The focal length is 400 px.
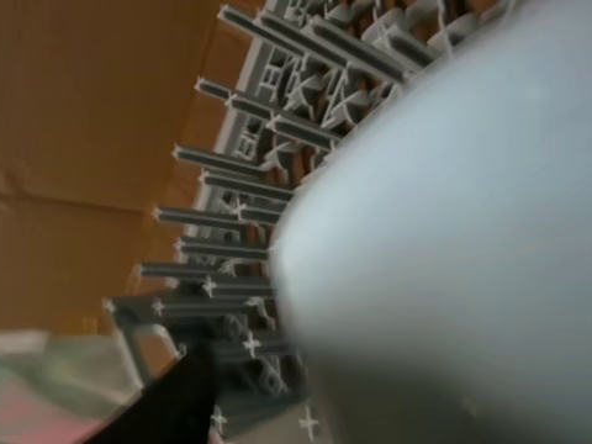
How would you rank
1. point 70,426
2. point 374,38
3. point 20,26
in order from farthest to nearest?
point 70,426, point 20,26, point 374,38

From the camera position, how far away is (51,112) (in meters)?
0.437

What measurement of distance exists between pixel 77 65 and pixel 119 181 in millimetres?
148

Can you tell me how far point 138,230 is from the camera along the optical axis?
1.851ft

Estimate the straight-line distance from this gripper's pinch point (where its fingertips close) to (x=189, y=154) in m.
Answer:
0.241

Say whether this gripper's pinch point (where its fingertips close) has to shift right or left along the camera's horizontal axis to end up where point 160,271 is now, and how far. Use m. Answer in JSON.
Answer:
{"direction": "left", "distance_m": 0.113}

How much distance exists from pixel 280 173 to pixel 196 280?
127 mm

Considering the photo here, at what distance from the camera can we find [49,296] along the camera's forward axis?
53.5 centimetres

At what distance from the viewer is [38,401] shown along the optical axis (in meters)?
0.603

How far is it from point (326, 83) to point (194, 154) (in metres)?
0.115

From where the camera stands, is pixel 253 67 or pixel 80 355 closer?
pixel 253 67

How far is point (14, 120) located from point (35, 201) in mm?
100

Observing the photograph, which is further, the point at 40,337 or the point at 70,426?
the point at 70,426

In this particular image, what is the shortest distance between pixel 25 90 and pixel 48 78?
0.089 feet

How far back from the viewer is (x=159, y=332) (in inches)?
13.70

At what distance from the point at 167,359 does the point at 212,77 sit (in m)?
0.327

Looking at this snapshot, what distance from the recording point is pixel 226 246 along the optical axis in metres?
0.339

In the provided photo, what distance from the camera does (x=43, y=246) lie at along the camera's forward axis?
50.1cm

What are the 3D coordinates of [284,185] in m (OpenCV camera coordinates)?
(-0.010, -0.029, 0.321)

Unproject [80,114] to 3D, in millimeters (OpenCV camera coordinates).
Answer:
(-251, -126, 455)

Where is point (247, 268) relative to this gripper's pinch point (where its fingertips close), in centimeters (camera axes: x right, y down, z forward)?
(-3.8, 0.6, 25.1)

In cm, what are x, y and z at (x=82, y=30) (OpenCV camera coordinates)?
(-22.9, -20.5, 41.7)

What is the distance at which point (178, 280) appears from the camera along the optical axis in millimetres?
373

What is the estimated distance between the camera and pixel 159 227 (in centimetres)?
53.8

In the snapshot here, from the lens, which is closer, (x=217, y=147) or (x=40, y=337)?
(x=217, y=147)

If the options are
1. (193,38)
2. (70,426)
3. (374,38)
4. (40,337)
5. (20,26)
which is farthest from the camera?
(70,426)

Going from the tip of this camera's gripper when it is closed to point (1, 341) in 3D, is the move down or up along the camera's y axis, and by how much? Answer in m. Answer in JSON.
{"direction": "down", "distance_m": 0.128}
